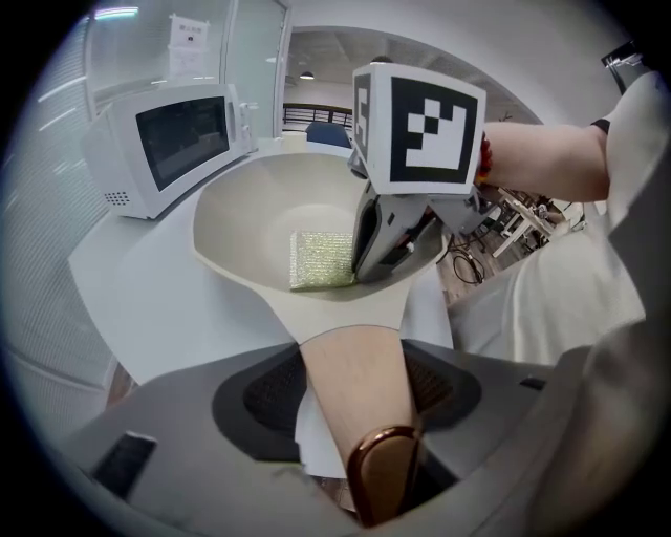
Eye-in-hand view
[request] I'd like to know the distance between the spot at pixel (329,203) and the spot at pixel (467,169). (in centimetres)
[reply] 26.4 centimetres
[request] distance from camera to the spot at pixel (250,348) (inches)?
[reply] 5.7 inches
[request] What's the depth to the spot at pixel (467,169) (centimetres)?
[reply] 6.7 centimetres
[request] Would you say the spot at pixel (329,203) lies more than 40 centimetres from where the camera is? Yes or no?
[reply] no
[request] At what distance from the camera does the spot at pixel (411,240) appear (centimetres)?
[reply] 13.1 centimetres
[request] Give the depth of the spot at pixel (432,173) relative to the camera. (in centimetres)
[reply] 6.9 centimetres
